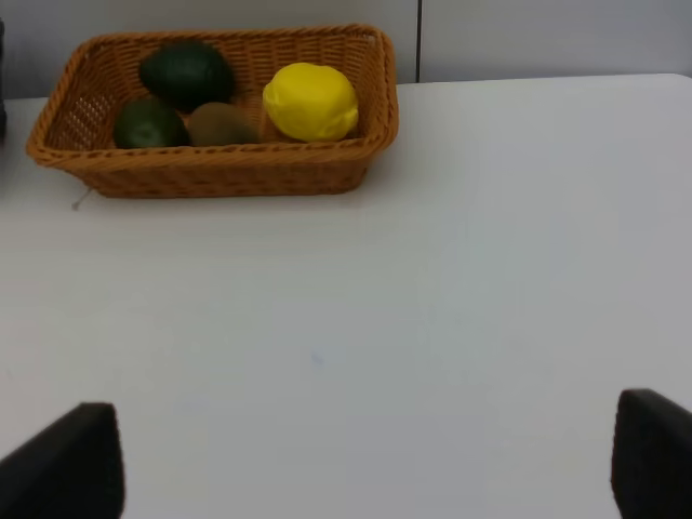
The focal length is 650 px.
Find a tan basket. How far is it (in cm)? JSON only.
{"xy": [217, 172], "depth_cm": 52.9}
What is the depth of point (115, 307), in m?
0.492
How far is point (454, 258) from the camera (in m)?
0.503
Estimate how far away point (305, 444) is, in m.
0.403
